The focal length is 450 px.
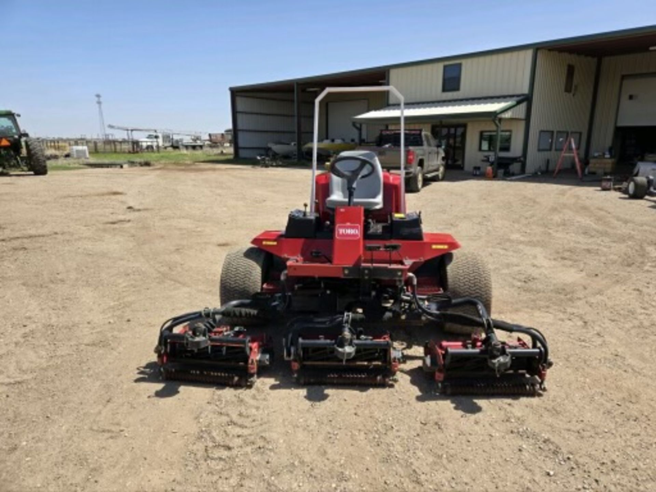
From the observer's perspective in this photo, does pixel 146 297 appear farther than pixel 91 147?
No

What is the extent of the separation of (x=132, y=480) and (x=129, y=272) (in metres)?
4.23

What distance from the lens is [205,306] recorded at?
5.02 meters

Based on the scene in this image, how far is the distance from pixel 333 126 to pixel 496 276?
3103 cm

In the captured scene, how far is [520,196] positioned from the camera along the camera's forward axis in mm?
13609

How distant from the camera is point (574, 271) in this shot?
6.42 meters

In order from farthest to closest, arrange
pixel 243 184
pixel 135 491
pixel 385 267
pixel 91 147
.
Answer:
1. pixel 91 147
2. pixel 243 184
3. pixel 385 267
4. pixel 135 491

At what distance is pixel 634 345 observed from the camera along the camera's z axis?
164 inches

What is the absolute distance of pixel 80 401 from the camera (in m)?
3.26

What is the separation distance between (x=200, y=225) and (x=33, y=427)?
6.74 metres

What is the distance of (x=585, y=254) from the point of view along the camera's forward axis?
7289 mm

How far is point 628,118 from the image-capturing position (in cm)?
2156

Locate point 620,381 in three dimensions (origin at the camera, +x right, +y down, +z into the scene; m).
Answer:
(2.29, 1.06, 3.55)

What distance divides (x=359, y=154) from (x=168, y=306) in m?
2.69

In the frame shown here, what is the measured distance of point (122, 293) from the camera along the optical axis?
18.1 ft

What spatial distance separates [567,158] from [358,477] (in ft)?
76.6

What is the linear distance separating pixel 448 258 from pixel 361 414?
6.11 ft

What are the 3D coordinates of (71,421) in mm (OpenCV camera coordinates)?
(-1714, 1171, 3029)

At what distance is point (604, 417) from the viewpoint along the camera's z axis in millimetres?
3092

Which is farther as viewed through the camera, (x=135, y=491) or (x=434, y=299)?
(x=434, y=299)

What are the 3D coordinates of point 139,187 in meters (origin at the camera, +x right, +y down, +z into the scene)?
(-6.60, -2.06, 15.87)

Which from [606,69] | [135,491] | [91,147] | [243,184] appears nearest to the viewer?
[135,491]

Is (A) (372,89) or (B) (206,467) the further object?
(A) (372,89)
